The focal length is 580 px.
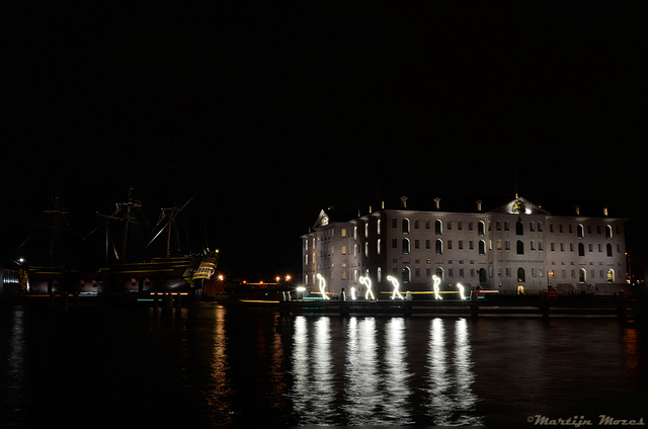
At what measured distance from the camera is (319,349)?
19531 millimetres

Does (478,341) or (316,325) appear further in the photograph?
(316,325)

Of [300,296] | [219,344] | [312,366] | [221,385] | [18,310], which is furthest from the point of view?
[300,296]

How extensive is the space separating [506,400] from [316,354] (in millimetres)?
7781

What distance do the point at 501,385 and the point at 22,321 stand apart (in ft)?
101

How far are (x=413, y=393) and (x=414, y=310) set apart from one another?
25.9 meters

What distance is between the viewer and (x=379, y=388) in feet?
41.9

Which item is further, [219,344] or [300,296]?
[300,296]

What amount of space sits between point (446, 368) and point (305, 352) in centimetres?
517

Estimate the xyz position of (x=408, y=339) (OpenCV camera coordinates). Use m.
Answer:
(3.31, 4.89, 22.88)

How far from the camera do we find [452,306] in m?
46.9

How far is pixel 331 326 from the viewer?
30.2 m

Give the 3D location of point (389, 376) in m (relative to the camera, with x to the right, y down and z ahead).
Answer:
(1.58, 3.92, 14.10)

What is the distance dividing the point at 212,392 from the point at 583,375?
8895 millimetres

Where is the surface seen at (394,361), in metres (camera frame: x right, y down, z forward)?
(2.00, 4.19, 16.61)

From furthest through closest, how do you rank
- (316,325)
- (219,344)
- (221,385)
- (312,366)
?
(316,325) > (219,344) > (312,366) > (221,385)

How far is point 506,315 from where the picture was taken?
41.3 metres

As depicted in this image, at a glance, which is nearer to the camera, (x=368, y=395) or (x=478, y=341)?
(x=368, y=395)

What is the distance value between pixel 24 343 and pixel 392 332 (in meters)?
14.9

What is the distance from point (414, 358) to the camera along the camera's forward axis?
56.5ft

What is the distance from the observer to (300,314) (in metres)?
39.8

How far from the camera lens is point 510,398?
11727 millimetres

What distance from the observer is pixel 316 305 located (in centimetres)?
3888
